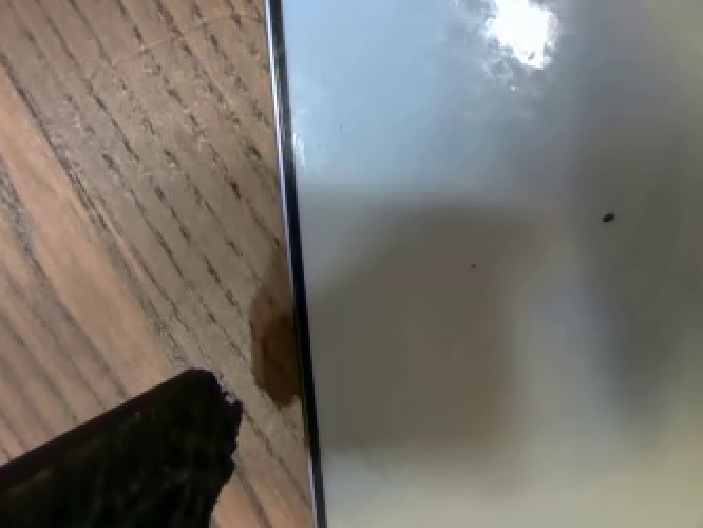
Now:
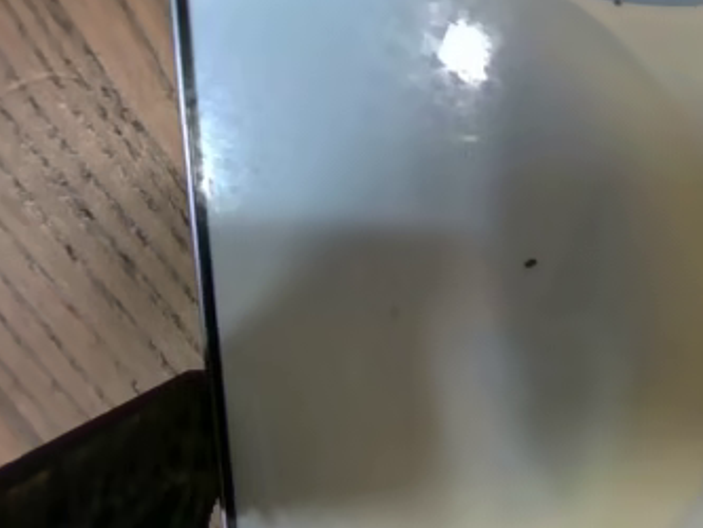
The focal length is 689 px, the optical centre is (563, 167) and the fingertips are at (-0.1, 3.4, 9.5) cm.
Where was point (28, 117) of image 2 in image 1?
[208, 54]
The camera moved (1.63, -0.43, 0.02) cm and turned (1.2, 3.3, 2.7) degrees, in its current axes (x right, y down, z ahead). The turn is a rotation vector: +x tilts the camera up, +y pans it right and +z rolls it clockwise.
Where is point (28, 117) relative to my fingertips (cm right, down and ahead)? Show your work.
In image 1: (208, 54)
Lens distortion: small
Corrected for the turn = (208, 54) rotated by (-1.2, -3.3, -2.7) degrees = (153, 84)
Shift in x = 153 - 28 = 125 px
Pixels from centre = 153 - 563 = -410 px
Depth = (focal length * move right - pixels from centre * move ahead) / shift = (689 * 1.63 - (-410) * 0.02) / 125 = (1123.07 - (-8.2)) / 125 = 1131.27 / 125 = 9.1 cm
Right of the camera = (x - centre x) * depth / focal length = (28 - 563) * 9.1 / 689 = -7.1 cm
Down from the camera = (y - centre y) * depth / focal length = (117 - 167) * 9.1 / 689 = -0.7 cm
From the fingertips = (right, down, depth) - fingertips = (-7.1, -0.7, 9.1) - (-0.1, 3.4, 9.5) = (-7.0, -4.1, -0.4) cm
Would closing now pinch that exact spot? no
